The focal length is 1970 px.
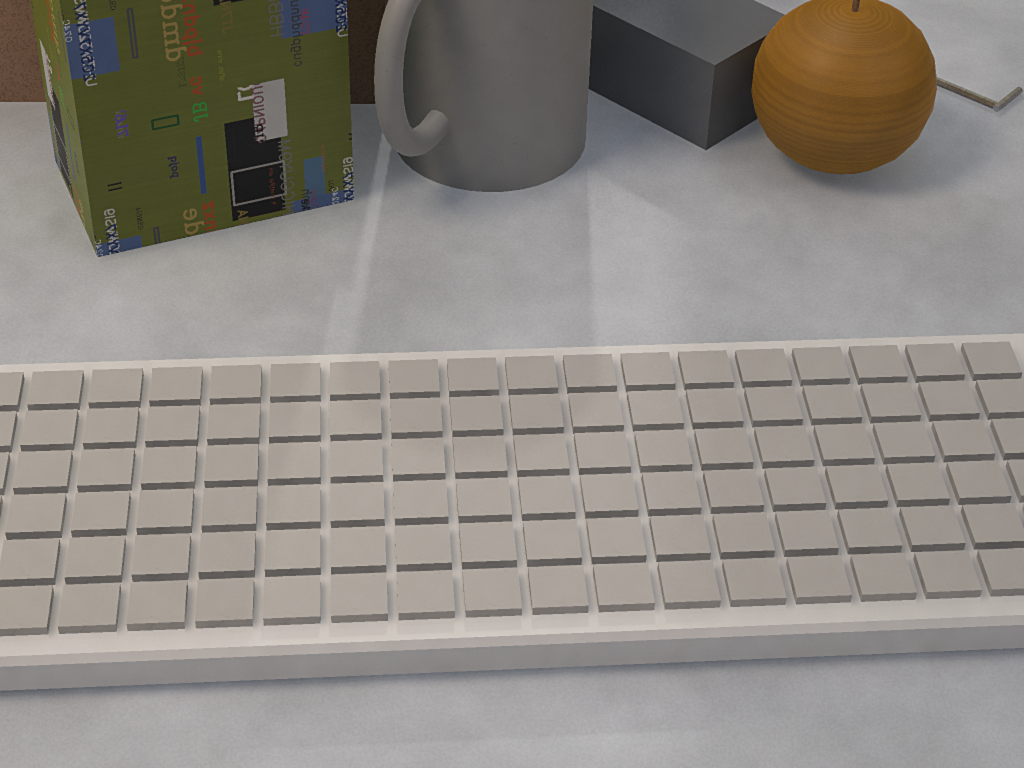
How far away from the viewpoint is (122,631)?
1.812 ft

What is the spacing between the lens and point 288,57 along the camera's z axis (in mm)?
685

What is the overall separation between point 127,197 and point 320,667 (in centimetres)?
21.8

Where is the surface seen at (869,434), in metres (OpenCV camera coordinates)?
(0.113, 0.016, 0.622)

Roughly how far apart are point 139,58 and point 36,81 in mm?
130

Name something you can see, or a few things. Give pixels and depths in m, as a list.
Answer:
- block (680, 62): 0.753 m
- hex key (978, 97): 0.795 m

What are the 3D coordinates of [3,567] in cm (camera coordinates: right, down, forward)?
(-14.6, 5.3, 56.6)

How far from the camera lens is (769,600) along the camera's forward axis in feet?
1.85

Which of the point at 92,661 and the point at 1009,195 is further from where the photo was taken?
the point at 1009,195

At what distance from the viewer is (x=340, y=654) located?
21.69 inches

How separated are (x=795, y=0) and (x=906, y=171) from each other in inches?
5.22

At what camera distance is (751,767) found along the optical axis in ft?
1.76

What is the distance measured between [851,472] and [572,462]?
0.09 metres

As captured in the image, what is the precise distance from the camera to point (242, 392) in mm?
626

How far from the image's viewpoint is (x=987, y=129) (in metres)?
0.78

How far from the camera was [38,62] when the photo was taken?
77.0 centimetres

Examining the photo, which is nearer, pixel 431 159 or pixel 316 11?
pixel 316 11

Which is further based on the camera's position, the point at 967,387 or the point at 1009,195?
the point at 1009,195
